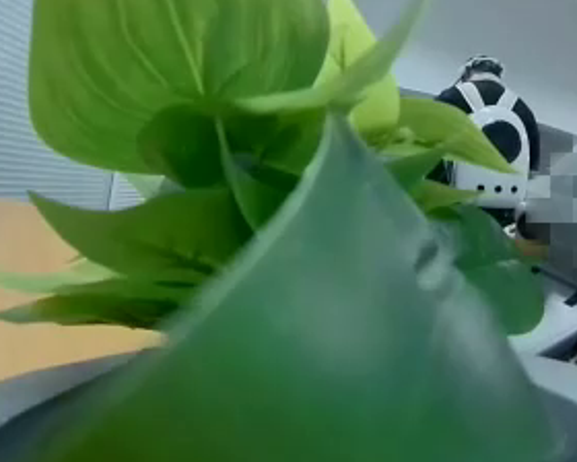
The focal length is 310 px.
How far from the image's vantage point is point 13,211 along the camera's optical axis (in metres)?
0.47

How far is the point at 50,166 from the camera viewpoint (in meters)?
0.85

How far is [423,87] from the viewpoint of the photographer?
9.359ft

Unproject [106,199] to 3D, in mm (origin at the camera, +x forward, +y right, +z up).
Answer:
(1152, -733, 118)

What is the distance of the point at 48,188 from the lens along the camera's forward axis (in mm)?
863

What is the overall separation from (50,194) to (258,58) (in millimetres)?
1089

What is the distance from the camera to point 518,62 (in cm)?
252.1

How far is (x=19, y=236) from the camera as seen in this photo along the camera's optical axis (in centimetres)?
37.5

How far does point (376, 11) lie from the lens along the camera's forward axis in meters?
2.83

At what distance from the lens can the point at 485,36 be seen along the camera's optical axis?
2.52 metres

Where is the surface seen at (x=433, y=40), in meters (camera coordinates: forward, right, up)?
(2.747, 1.543, 2.012)

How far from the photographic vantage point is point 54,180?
881mm

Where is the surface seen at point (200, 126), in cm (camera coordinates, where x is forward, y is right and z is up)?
(10.3, -3.1, 3.6)
